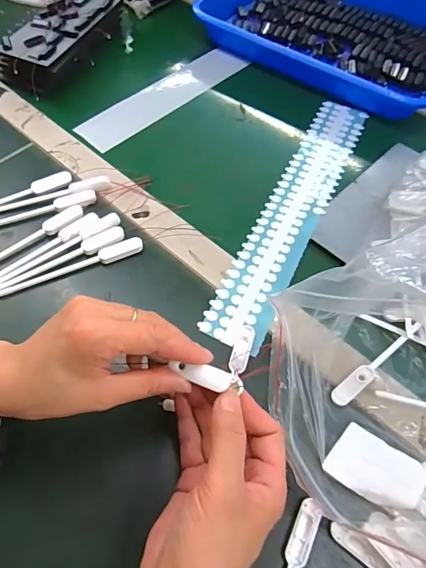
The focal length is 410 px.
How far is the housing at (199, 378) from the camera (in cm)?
27.4
